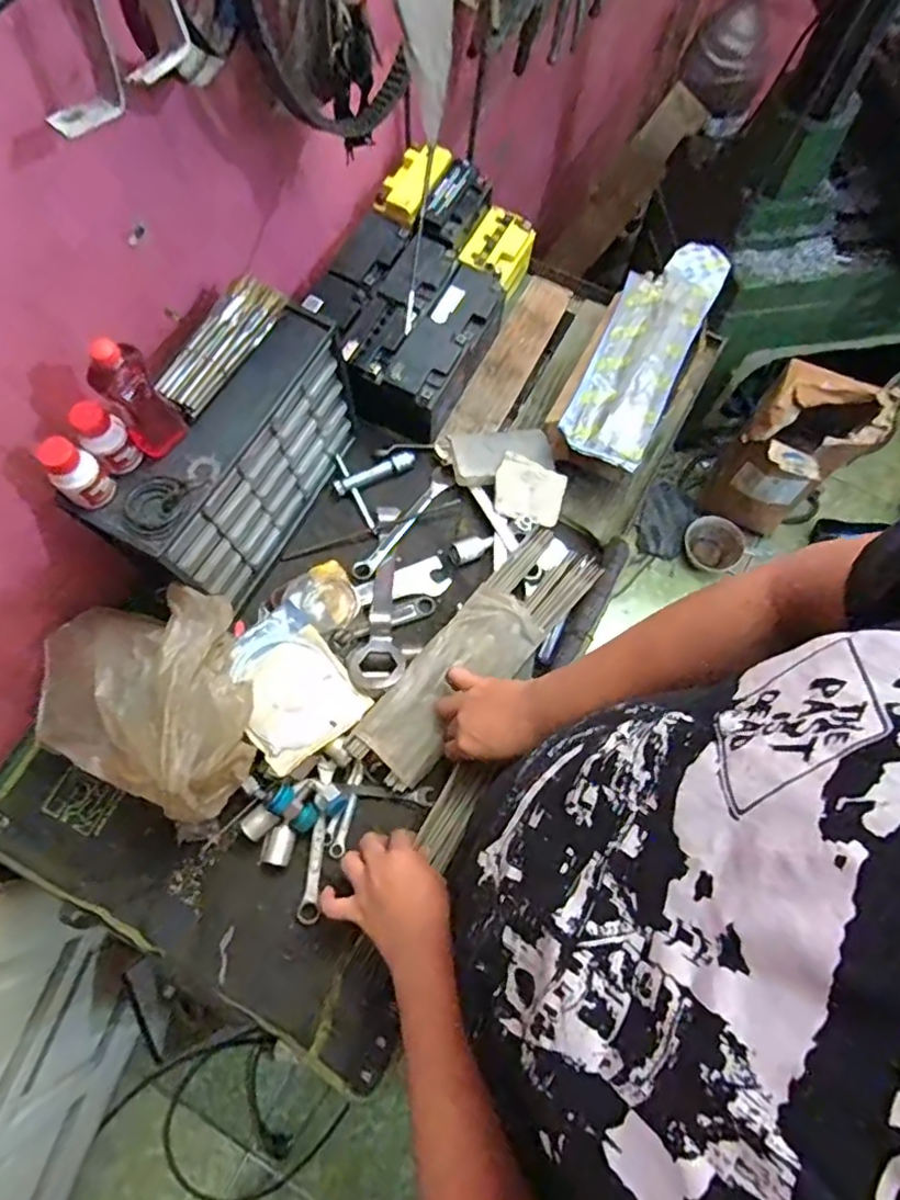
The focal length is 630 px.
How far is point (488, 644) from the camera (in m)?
0.680
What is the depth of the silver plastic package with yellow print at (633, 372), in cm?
82.6
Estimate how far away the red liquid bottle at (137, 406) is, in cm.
54.5
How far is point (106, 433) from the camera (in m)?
0.545
